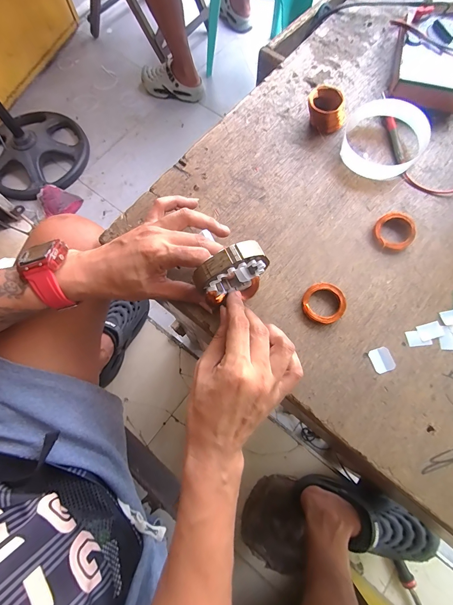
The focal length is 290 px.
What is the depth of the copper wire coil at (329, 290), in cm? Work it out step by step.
Edge pixels: (301, 303), (346, 303)
True span ~ 4.9 cm
Span in pixels = 346 - 301 = 45 px
Distance from the camera = focal length * true span / span in pixels = 290 * 4.9 / 45 = 31.6 cm
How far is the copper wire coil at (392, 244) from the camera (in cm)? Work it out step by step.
Edge pixels: (372, 231), (416, 231)
True span ~ 5.1 cm
Span in pixels = 416 - 372 = 44 px
Distance from the camera = focal length * true span / span in pixels = 290 * 5.1 / 44 = 33.6 cm
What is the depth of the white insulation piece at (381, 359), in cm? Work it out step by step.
Edge pixels: (376, 348), (387, 372)
True span ~ 2.7 cm
Span in pixels = sqrt((387 - 376)**2 + (372 - 348)**2) = 26 px
Distance from the camera = focal length * true span / span in pixels = 290 * 2.7 / 26 = 30.1 cm
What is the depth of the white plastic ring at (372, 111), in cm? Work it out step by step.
Edge pixels: (342, 138), (430, 138)
True span ~ 10.9 cm
Span in pixels = 430 - 342 = 88 px
Distance from the camera = focal length * true span / span in pixels = 290 * 10.9 / 88 = 35.9 cm
